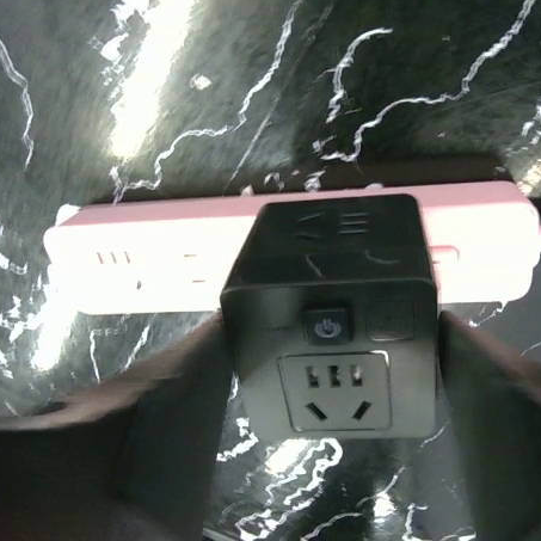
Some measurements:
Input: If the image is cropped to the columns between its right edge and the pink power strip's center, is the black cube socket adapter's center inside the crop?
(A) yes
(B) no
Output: A
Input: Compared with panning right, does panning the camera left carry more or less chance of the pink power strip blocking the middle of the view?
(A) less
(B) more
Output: B
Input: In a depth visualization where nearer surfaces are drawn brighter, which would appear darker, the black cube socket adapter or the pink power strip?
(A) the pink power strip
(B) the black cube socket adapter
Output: A
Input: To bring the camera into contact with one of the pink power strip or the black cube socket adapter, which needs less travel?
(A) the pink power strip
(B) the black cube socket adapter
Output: B
